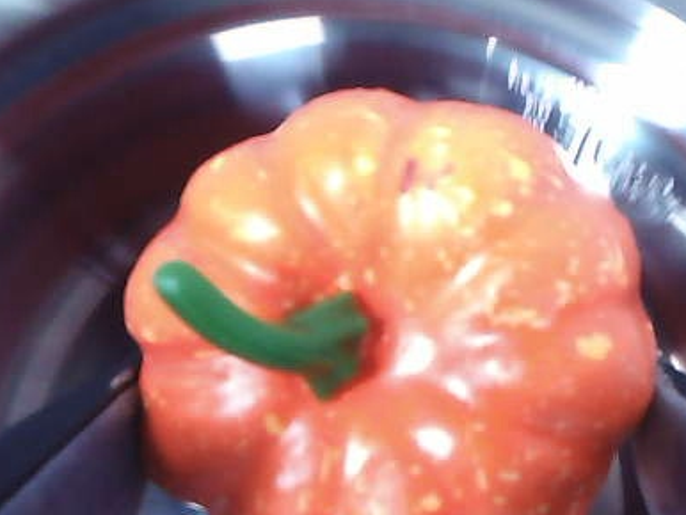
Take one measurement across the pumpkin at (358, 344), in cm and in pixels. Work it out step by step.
True span ≈ 6.8 cm
Edges: (134, 338), (656, 352)
Apparent span = √((656 - 134)² + (352 - 338)²) = 522 px
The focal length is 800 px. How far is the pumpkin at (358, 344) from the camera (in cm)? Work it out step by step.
Distance = focal length · true span / apparent span = 800 · 6.8 / 522 = 10.4 cm
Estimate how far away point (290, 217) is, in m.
0.104
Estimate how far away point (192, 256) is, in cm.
10.5
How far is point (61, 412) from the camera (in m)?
0.093
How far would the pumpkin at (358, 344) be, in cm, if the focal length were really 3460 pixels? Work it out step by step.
Distance = focal length · true span / apparent span = 3460 · 6.8 / 522 = 45.1 cm
